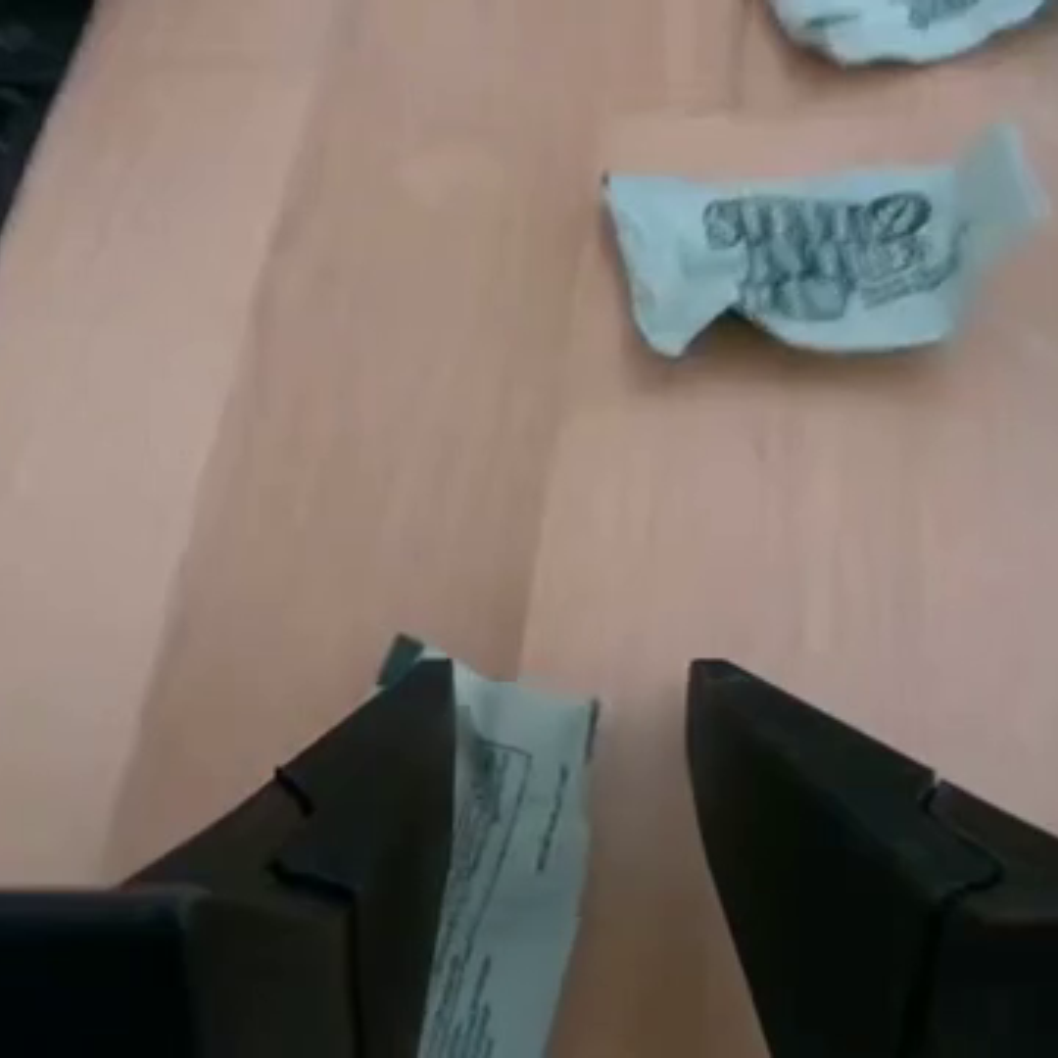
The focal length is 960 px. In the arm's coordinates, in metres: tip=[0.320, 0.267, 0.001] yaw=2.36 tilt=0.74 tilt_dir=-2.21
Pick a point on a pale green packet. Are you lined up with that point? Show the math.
Pale green packet: at (501, 839)
Where the gripper would land if lowered straight down: (566, 703)
Error right in the picture ≈ -0.009 m
Error up in the picture ≈ -0.016 m
Picture right, in the arm's axes = (cos(yaw), sin(yaw)) = (cos(2.36), sin(2.36)) = (-0.710, 0.704)
Picture up, in the arm's axes = (-sin(yaw), cos(yaw)) = (-0.704, -0.710)
Move = error right · picture right + error up · picture up = -0.009 · (-0.710, 0.704) + (-0.016) · (-0.704, -0.710) = (0.018, 0.005) m
Target = tip + move = (0.320, 0.267) + (0.018, 0.005) = (0.338, 0.272) m
Distance to move = √(0.018² + 0.005²) = 0.019 m
Lined up (within 0.02 m)? 0.019 < 0.02, so yes
